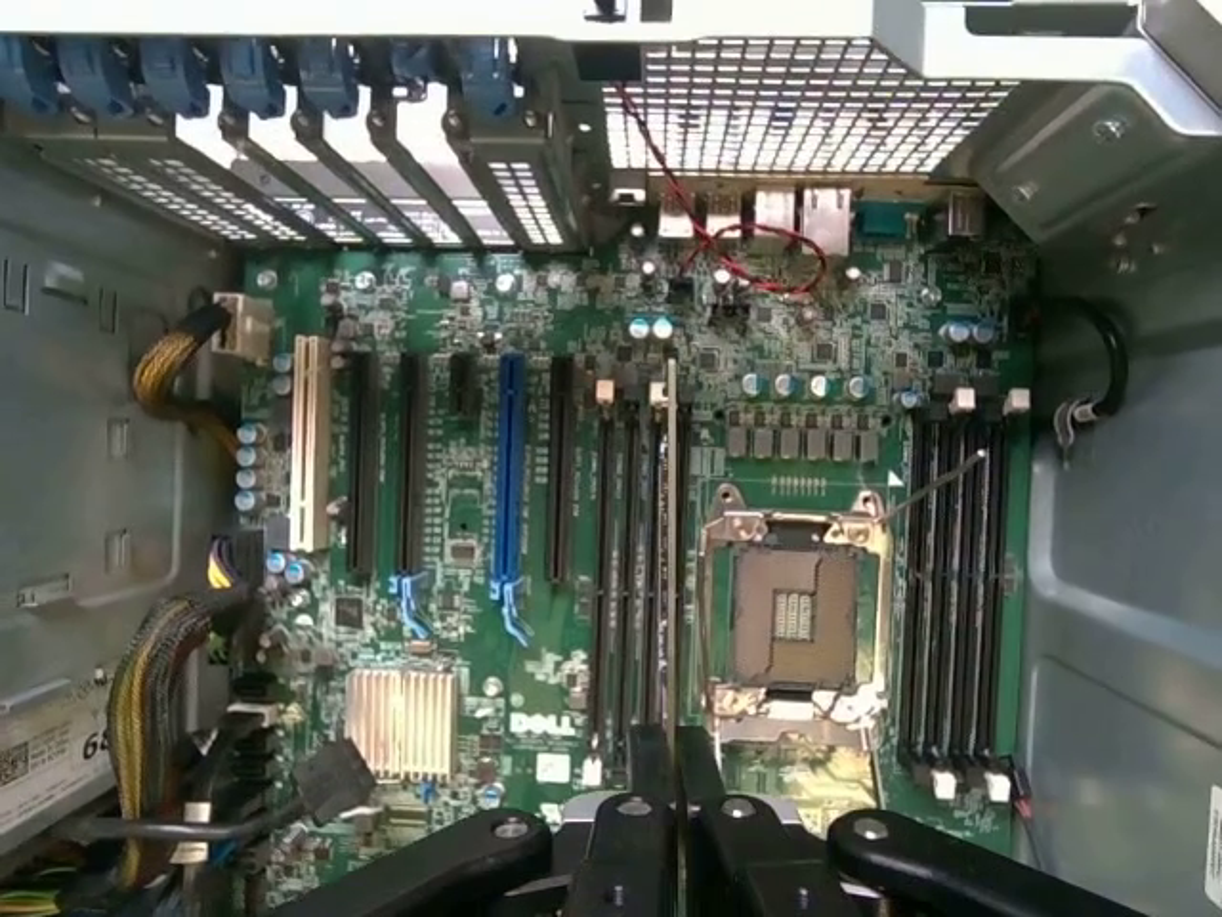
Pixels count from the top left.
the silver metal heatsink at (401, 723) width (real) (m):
0.043
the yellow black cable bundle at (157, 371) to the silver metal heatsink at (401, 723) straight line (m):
0.161
